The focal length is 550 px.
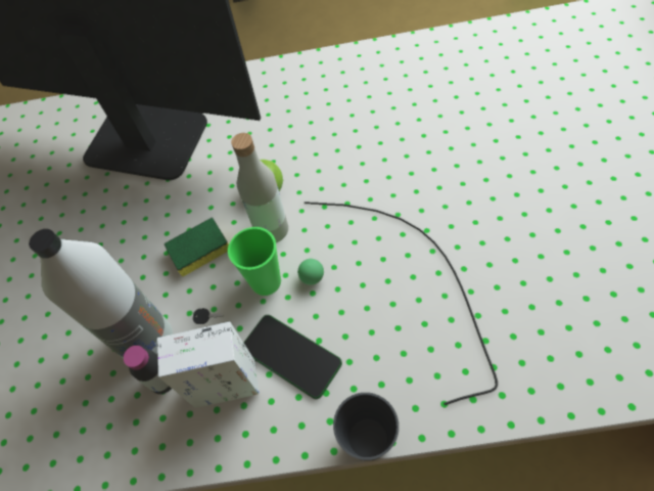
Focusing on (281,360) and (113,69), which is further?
(113,69)

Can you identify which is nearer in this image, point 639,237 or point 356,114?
point 639,237

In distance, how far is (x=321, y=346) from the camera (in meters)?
0.832

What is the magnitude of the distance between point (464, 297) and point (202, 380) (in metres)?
0.411

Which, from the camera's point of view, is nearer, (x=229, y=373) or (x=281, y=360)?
(x=229, y=373)

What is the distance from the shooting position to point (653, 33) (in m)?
1.105

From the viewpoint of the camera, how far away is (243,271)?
2.635ft

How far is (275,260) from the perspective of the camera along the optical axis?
2.682 feet

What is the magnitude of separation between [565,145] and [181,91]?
678 mm

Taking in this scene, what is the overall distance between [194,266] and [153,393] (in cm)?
21.4

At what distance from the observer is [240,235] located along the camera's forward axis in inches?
32.59

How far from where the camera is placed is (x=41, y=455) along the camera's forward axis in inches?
31.22

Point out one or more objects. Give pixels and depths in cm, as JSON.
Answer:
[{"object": "ball", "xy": [311, 271], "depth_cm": 86.0}, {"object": "box", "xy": [207, 365], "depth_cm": 67.8}, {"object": "key", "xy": [203, 316], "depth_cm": 87.9}, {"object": "bottle", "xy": [259, 189], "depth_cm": 81.5}]

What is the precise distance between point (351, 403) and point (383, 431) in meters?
0.081

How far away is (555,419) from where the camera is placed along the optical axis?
29.72 inches

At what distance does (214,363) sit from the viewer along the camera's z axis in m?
0.678

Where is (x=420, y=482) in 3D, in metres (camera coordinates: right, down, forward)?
(0.244, 0.620, 1.446)

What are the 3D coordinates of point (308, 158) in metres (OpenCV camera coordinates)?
(-0.036, -0.164, 1.029)
